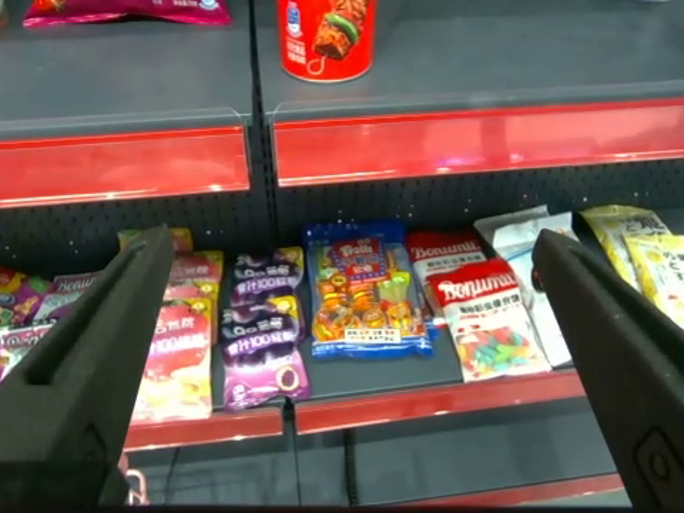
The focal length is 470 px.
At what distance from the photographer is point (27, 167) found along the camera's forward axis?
268mm

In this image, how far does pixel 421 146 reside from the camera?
29.1cm

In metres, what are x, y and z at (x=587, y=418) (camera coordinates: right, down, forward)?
(0.542, 0.357, 1.018)

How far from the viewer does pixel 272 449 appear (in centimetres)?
93.7

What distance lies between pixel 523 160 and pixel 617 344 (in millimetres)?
240

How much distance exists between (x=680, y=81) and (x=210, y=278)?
1.928 ft

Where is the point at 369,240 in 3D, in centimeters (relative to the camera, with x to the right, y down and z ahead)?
(4.6, -2.4, 73.2)

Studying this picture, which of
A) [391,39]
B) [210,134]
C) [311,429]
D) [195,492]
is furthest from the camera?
[195,492]

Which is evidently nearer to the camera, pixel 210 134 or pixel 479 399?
pixel 210 134

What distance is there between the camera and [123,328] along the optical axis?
9.0 cm

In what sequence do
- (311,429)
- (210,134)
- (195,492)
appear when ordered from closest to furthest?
1. (210,134)
2. (311,429)
3. (195,492)

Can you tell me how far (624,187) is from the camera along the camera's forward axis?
0.833 metres

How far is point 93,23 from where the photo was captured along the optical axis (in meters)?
0.386

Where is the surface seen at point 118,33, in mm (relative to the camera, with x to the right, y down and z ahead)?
(-183, -184, 374)

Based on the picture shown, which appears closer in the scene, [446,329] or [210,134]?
[210,134]

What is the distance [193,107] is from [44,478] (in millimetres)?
257

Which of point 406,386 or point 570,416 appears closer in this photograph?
point 406,386

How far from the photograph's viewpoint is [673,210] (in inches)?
34.30

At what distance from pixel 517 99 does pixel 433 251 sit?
47.0 centimetres

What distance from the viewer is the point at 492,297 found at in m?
0.660

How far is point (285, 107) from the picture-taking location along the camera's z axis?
281 millimetres

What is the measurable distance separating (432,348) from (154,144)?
0.479 meters

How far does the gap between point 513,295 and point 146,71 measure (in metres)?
0.546
